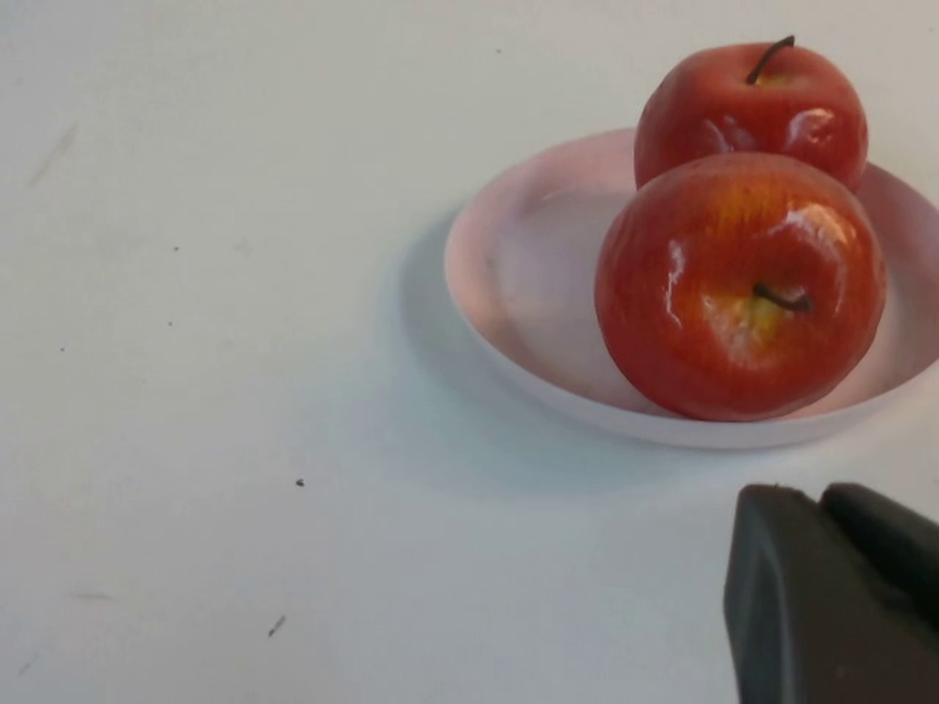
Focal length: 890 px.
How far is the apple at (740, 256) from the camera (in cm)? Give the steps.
True size ≈ 7.7 cm
Opposite edges: (740, 153), (740, 420)
Size in pixels = 420 - 153 = 267 px
Distance from the camera = focal length * true size / size in pixels = 890 * 7.7 / 267 = 25.7 cm
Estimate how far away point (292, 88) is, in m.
0.498
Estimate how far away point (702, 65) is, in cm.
31.6
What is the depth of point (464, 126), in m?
0.454
